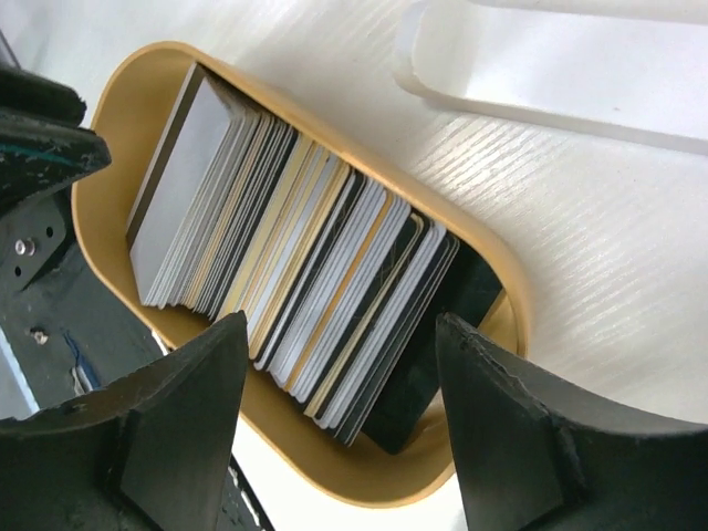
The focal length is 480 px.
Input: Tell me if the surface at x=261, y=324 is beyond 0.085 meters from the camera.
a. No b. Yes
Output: b
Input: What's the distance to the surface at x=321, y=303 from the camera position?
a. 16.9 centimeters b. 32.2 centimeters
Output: a
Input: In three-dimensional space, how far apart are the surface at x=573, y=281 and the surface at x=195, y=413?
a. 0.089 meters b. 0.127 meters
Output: b
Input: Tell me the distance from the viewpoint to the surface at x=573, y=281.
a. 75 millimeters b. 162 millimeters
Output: b
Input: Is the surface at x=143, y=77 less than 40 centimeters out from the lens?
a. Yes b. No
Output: a
